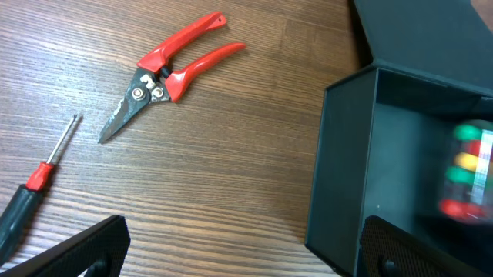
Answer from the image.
TCP to the box at (396, 107) along tool axis - 0.22 metres
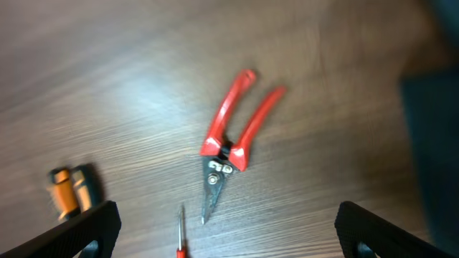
TCP to the pliers at (225, 154) along tool axis - 0.13 metres
